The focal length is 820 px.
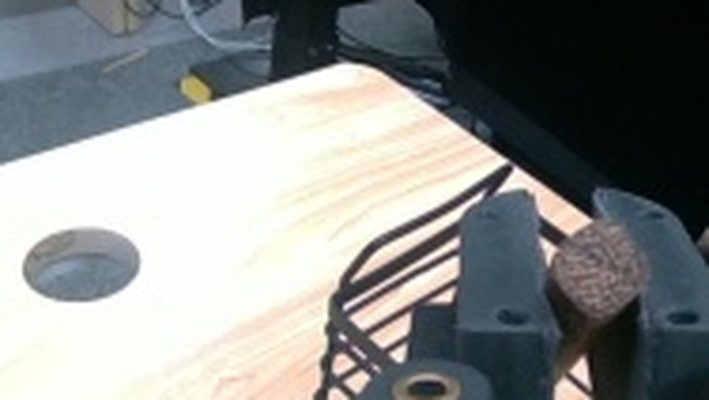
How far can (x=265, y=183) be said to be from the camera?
1.539 ft

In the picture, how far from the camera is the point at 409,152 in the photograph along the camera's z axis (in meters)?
0.510

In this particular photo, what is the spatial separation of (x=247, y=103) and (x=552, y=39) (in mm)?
1004

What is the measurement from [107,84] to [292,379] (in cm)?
134.4

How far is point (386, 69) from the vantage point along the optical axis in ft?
5.467

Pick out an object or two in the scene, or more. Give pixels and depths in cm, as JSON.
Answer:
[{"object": "wooden chopstick", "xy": [597, 277], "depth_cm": 8.2}]

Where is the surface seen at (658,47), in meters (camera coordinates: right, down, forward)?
(0.483, -0.244, 1.250)

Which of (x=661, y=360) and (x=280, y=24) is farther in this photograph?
(x=280, y=24)

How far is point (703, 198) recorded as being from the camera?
1.259 metres

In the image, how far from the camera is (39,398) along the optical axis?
0.344 m

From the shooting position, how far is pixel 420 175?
49.3cm

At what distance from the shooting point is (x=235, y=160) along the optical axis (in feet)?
1.581

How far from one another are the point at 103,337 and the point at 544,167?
122.1 centimetres

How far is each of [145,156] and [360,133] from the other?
0.420 ft

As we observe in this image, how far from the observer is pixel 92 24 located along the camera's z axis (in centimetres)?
176.7

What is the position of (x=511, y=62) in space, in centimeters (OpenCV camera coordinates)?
(29.4, -25.6, 150.3)

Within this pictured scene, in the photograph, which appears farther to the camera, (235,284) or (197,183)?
(197,183)
